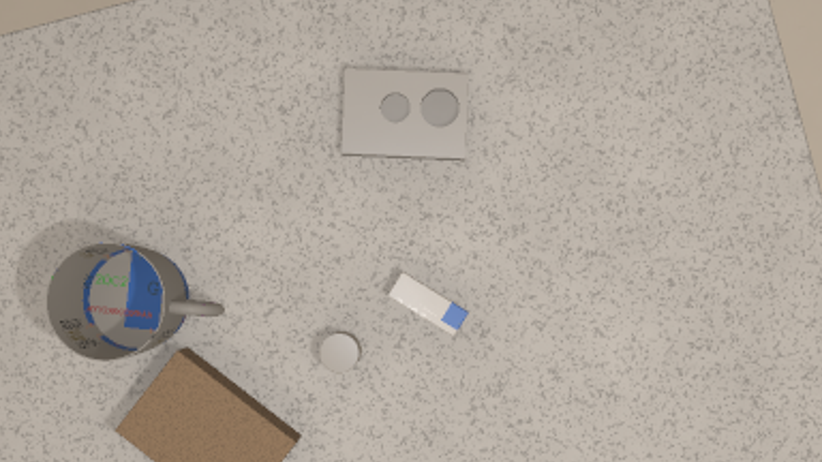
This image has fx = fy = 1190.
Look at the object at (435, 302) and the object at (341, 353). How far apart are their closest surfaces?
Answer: 1.8 inches
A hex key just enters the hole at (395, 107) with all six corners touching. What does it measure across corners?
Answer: 1.0 inches
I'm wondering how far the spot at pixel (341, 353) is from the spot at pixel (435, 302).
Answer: 3.5 inches
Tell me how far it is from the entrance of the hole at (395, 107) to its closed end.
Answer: 0.4 inches
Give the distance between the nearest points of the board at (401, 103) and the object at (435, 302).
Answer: 3.8 inches
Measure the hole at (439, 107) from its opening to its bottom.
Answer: 0.5 inches
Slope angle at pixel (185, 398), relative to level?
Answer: 0 deg
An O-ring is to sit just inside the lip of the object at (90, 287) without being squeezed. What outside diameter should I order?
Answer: 3.5 inches
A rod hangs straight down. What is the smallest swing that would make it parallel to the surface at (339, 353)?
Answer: 90 deg
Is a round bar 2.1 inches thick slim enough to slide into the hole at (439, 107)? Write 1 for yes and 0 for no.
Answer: 0
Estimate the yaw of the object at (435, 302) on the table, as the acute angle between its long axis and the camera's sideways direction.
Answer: 32 deg
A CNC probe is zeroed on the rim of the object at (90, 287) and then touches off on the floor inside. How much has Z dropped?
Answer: 3.9 inches
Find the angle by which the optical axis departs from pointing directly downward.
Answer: 3 deg
